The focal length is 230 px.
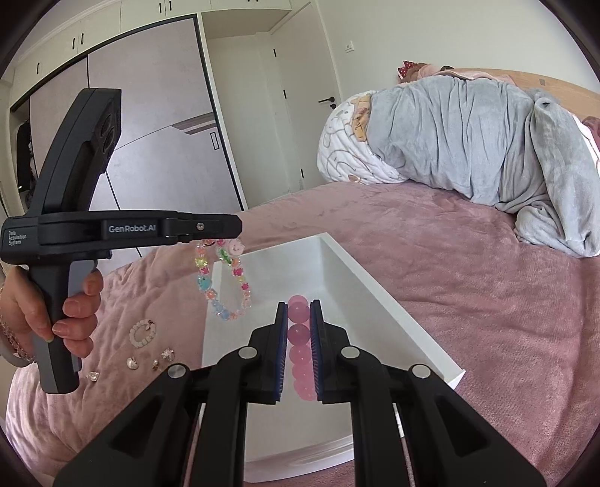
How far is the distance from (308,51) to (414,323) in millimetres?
2265

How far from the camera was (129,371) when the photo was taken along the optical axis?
260mm

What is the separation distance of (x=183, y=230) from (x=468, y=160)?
70.9 centimetres

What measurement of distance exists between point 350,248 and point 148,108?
168.6cm

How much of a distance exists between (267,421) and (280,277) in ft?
0.742

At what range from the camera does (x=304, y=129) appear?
2.141 metres

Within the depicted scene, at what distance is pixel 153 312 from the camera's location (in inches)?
14.75

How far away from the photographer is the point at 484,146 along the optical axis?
43.6cm

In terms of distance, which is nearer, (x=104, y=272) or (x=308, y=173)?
(x=104, y=272)

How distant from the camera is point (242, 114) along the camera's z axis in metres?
2.013

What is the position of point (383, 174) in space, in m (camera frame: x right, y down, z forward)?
(0.297, -0.266, 0.751)

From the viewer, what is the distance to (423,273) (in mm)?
359

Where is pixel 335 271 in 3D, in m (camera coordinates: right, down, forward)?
(0.050, 0.032, 0.319)

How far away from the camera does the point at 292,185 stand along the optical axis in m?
2.651

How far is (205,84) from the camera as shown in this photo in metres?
1.295

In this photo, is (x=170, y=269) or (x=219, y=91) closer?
(x=170, y=269)

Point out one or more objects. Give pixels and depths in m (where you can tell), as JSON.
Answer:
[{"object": "bare white tray", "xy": [375, 292], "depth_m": 0.217}, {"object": "colourful bracelet", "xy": [221, 285]}, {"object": "bedspread", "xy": [469, 300], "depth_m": 0.265}, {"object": "pink bead bracelet", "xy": [299, 339]}]

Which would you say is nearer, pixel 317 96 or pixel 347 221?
pixel 347 221
